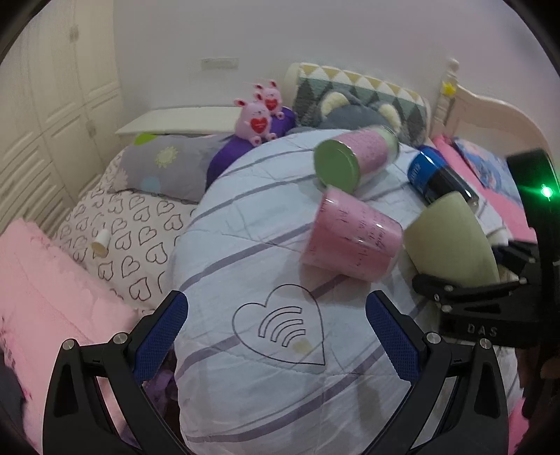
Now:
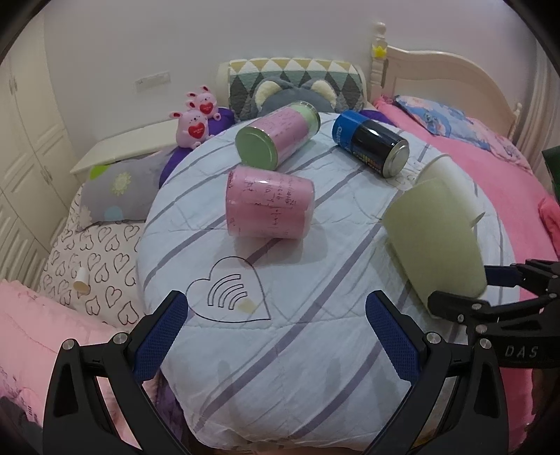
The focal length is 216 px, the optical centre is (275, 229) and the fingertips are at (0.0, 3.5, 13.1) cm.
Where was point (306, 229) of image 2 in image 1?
[382, 275]
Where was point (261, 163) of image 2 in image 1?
[341, 184]
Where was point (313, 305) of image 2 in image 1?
[369, 357]
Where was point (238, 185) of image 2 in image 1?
[331, 212]
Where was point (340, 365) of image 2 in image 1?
[379, 420]
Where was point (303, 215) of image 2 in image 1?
[388, 261]
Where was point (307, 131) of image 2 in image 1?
[385, 160]
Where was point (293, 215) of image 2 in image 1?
[378, 259]
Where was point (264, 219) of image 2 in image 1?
[348, 257]
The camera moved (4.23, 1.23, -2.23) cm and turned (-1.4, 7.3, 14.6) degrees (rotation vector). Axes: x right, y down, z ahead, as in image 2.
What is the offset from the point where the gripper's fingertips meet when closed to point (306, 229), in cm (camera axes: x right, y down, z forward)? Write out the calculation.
Match in image 1: (382, 275)
Lens distortion: too large to triangulate
Estimated depth: about 17.8 cm
Right of the camera = (x - centre x) * depth / focal length = (306 - 275) * 17.8 / 216 = 2.6 cm
Down from the camera = (y - centre y) * depth / focal length = (229 - 229) * 17.8 / 216 = 0.0 cm
Offset = (right, down, depth) - fingertips = (2.6, 0.0, 17.8) - (0.0, 3.5, 13.1) = (2.6, -3.5, 4.7) cm
Between the fingers? no
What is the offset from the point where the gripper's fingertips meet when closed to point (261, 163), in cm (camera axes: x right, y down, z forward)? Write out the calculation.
Match in image 1: (341, 184)
Lens distortion: small
Without the rotation = (341, 184) rotated by (1.4, -7.3, -14.6) degrees = (299, 168)
Disparity in x = 299 - 261 = 38 px
Pixels from centre = 299 - 275 = 24 px
Depth = (focal length * move right - pixels from centre * move ahead) / disparity = (216 * 4.23 - 24 * (-2.23)) / 38 = (913.68 - (-53.52)) / 38 = 967.2 / 38 = 25.5 cm
Right of the camera: about -1.7 cm
Down from the camera: about -8.1 cm
Offset = (right, down, depth) - fingertips = (-1.7, -8.1, 25.5) - (0.0, 3.5, 13.1) = (-1.7, -11.6, 12.4) cm
Between the fingers? no
